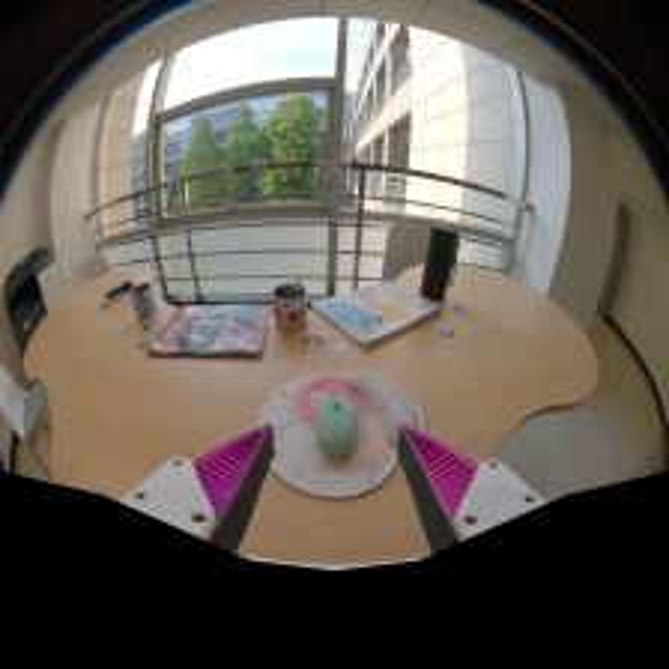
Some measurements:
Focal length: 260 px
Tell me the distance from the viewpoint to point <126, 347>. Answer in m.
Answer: 0.493 m
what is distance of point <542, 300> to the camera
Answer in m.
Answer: 0.819 m
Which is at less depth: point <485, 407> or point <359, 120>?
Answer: point <485, 407>
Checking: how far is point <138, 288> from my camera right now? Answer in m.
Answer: 0.585 m
